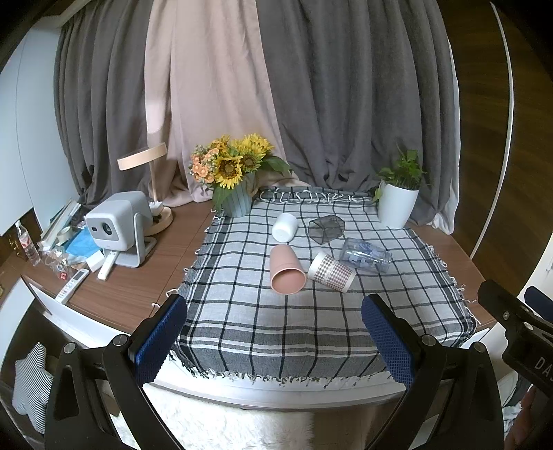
Where in the image do you see the lamp, and how far from the camera (in centimetres)?
x=144, y=155, 51.2 cm
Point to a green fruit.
Not found.
Locate a checked cloth with one point.
x=262, y=332
Locate a white cup and estimate the distance from the camera (centimetres).
x=284, y=226, 57.8 cm
Find a white potted plant. Give the pixel, then the depth in centimetres.
x=397, y=204, 60.3 cm
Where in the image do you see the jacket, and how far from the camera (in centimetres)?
Not found.
